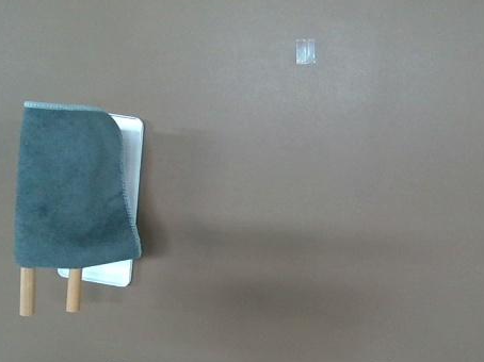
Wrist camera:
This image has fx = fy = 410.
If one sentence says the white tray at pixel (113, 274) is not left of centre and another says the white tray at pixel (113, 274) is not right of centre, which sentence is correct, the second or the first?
the second

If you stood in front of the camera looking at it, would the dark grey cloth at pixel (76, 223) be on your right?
yes

